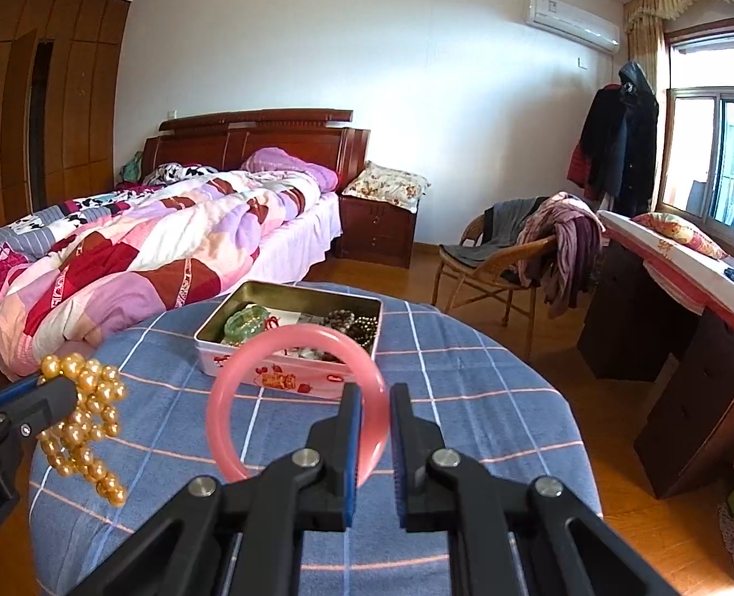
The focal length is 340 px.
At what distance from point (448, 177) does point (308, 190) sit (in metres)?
1.172

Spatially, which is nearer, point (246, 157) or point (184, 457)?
point (184, 457)

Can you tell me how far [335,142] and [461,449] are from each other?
2.315 m

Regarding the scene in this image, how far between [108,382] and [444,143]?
2.565 m

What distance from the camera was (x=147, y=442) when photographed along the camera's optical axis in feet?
0.803

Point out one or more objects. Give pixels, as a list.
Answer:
- pink bangle (228, 401)
- beads (86, 428)
- dark desk (703, 387)
- open pink tin (250, 368)

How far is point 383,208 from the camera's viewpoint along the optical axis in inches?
85.26

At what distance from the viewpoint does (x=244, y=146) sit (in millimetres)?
2276

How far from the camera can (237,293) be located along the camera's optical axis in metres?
0.432

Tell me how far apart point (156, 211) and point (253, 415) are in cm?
108.8

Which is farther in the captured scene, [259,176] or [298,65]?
[298,65]

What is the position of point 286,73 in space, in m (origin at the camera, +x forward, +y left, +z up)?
(2.176, 0.639, 1.782)

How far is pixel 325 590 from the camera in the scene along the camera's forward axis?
0.157 metres

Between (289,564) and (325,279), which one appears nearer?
(289,564)

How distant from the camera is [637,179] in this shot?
1.489m

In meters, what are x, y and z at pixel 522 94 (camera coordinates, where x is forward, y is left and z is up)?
(2.026, -1.181, 1.566)

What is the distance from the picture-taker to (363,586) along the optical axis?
0.161 metres

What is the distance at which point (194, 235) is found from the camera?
2.960 ft
